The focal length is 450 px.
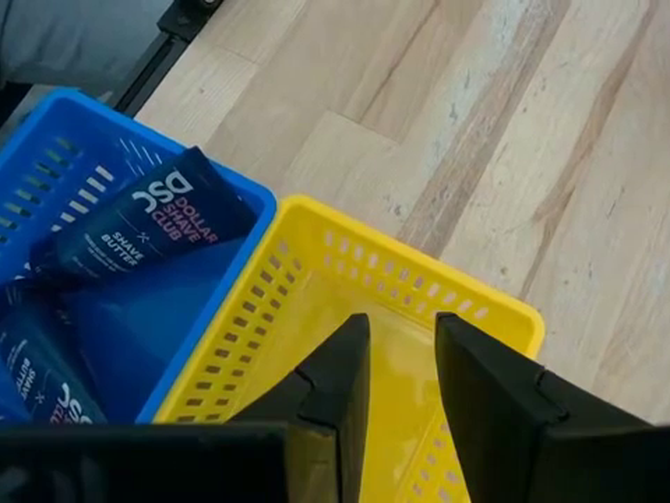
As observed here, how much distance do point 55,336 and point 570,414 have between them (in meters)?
0.196

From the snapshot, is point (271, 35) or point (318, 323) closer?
point (318, 323)

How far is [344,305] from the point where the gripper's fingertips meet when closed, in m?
0.115

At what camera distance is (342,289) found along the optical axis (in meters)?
0.224

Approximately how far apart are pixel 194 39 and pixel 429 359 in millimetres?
223

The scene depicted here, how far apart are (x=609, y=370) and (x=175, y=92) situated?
0.894 feet

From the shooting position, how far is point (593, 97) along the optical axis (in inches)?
9.83

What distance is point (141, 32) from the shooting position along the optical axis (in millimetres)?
580

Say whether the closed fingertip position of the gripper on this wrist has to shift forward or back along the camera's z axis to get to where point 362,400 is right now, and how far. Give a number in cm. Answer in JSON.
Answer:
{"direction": "back", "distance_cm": 2.7}

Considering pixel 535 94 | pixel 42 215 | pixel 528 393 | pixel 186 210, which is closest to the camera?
pixel 528 393

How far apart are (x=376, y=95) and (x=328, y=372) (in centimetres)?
21.2

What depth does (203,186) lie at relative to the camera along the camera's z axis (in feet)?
0.600

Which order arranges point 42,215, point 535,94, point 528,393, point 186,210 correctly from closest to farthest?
1. point 528,393
2. point 186,210
3. point 42,215
4. point 535,94

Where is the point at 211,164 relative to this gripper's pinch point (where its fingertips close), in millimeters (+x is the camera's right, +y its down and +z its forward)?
(-65, -54, 74)

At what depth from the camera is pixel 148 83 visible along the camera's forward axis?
0.263m

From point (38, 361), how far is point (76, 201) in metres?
0.082

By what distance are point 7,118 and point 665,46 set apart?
0.811 m

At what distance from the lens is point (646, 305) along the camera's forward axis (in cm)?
22.0

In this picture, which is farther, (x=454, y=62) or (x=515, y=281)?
(x=454, y=62)

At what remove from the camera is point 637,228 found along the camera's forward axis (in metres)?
0.230

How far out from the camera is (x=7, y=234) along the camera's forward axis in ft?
0.664

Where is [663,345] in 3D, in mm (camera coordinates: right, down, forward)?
(163, 47, 214)

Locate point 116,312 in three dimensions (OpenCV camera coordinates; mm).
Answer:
(-109, 30, 230)

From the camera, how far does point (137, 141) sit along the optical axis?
0.197 meters

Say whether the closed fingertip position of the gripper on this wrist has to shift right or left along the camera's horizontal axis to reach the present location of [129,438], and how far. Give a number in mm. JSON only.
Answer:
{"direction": "left", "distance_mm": 32}

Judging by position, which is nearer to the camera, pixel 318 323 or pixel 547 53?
pixel 318 323

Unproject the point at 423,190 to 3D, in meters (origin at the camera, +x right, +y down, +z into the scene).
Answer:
(0.048, -0.032, 0.240)
